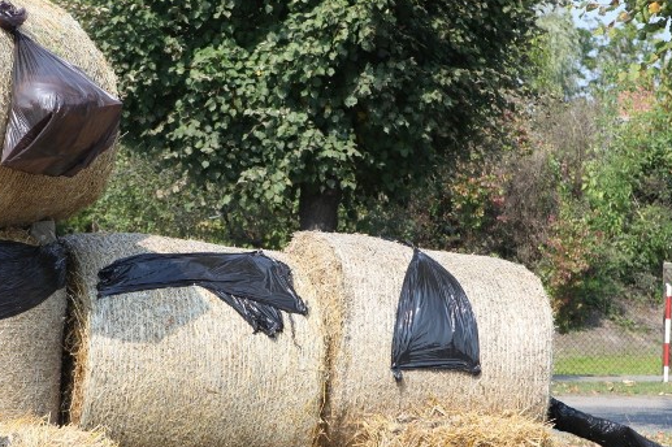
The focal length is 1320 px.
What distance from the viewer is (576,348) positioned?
78.6ft

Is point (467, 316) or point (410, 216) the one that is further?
point (410, 216)

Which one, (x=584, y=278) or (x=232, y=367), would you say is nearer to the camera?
(x=232, y=367)

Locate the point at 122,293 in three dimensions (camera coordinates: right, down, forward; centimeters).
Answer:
(-127, 41, 779)

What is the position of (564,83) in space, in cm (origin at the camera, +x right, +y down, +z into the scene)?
(711, -434, 4152)

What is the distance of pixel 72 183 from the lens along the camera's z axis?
759 cm

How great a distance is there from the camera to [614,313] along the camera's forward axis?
85.3ft

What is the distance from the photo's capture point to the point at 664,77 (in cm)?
1171

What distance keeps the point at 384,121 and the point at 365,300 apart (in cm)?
544

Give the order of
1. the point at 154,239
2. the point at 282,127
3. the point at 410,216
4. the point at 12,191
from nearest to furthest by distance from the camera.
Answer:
the point at 12,191, the point at 154,239, the point at 282,127, the point at 410,216

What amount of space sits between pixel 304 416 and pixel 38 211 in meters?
2.04

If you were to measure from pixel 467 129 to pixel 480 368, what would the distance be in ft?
21.6

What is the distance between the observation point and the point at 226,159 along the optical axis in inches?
546

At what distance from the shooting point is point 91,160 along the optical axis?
7.21 m

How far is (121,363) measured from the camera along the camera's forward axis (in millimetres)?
7562

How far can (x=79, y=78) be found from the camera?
7.04 metres

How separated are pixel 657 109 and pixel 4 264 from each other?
2327 centimetres

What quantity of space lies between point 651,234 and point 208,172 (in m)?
15.7

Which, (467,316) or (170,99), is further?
(170,99)

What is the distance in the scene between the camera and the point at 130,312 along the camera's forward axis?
25.3 ft

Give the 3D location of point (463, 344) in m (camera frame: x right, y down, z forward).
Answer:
(0.82, 0.78, 8.48)

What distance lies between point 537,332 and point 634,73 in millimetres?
3190

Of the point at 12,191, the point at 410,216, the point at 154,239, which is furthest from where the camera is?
the point at 410,216
